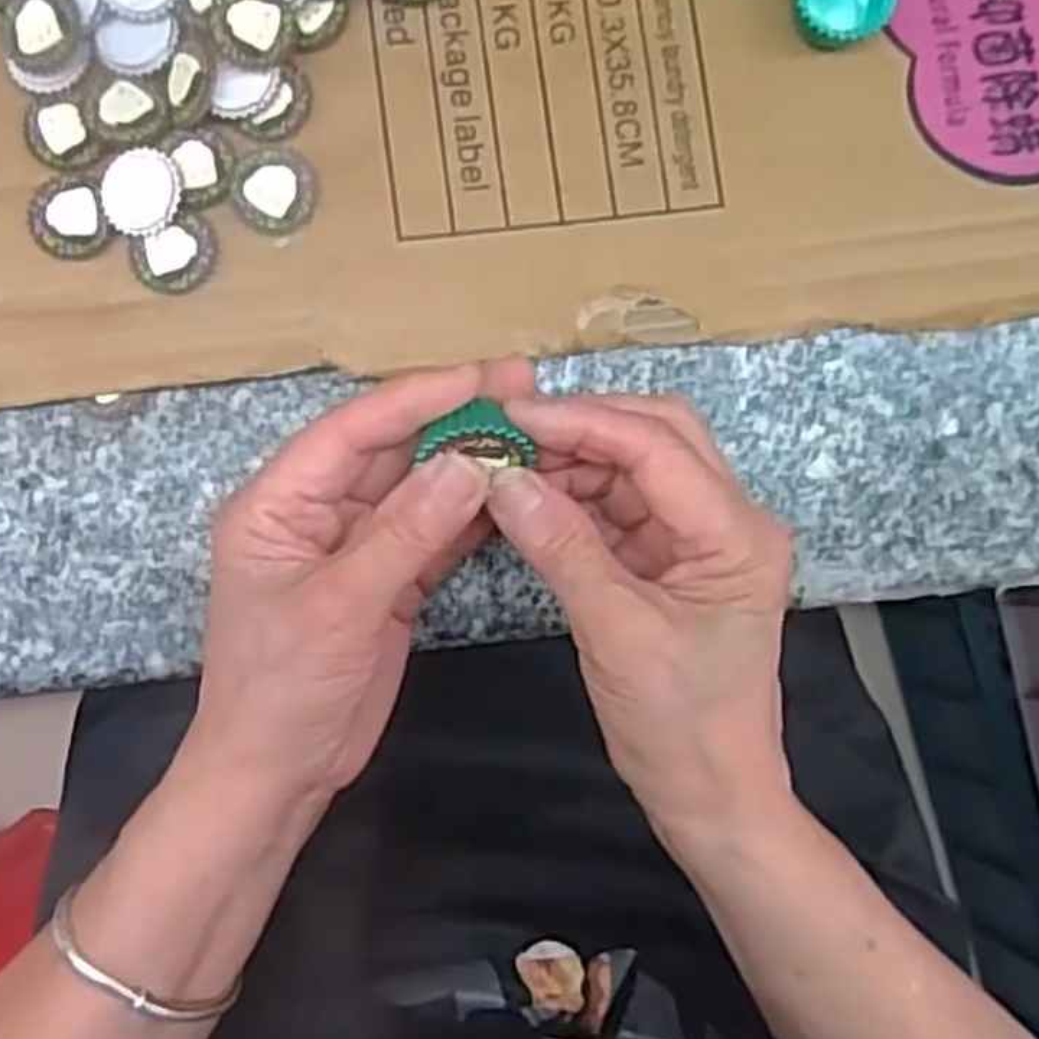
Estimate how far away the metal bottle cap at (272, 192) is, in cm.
35.3
